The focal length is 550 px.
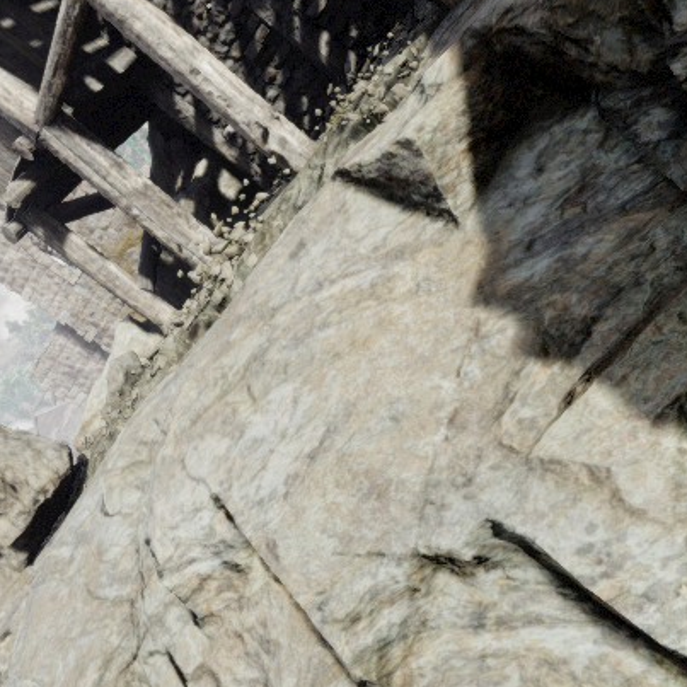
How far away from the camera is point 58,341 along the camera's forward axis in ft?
78.2

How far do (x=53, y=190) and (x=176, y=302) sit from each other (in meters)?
3.02

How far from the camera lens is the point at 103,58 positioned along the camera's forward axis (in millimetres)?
7358

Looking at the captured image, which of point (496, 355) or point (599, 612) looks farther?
point (496, 355)

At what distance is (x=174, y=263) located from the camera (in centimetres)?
961

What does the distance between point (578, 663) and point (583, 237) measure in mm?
1931

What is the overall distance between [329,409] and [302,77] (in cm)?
576

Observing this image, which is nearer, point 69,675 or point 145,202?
point 69,675

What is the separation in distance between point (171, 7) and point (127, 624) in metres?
7.56

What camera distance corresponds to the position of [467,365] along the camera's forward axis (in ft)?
10.0

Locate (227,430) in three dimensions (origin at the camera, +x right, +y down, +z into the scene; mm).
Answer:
(-880, 629, 4083)

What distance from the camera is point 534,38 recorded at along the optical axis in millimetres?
3115

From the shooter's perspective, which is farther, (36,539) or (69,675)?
(36,539)

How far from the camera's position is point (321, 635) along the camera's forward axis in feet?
10.4

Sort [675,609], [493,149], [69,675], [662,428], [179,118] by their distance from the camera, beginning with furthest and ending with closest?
[179,118]
[69,675]
[493,149]
[662,428]
[675,609]

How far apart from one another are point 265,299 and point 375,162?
139 cm

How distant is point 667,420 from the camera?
2.41 m

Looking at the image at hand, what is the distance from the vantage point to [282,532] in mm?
3427

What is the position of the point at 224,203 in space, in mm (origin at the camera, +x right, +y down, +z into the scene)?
(-2101, -2459, 9142)

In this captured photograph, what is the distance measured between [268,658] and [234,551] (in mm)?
659

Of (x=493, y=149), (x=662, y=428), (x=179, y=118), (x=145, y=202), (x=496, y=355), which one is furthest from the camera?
(x=179, y=118)

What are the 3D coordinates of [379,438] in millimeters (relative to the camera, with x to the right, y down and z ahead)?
(183, 519, 3188)

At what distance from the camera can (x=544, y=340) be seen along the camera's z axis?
2847 mm
